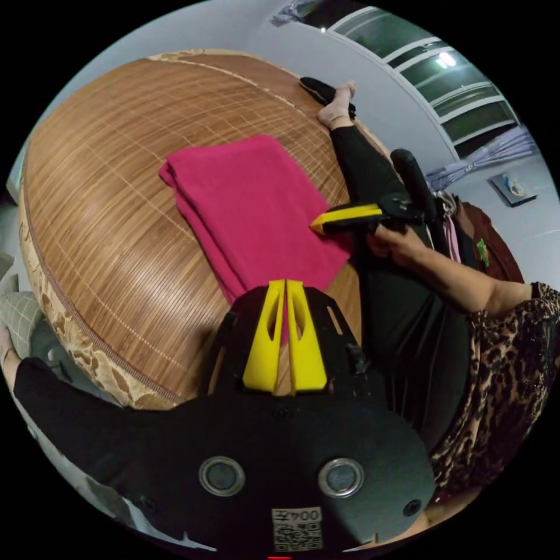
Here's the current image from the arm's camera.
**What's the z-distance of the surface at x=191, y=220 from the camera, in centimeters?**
21.1 cm

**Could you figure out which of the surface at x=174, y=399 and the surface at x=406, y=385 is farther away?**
the surface at x=406, y=385

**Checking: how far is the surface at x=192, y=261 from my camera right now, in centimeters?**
22.0 cm

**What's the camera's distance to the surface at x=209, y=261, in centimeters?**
23.2 cm

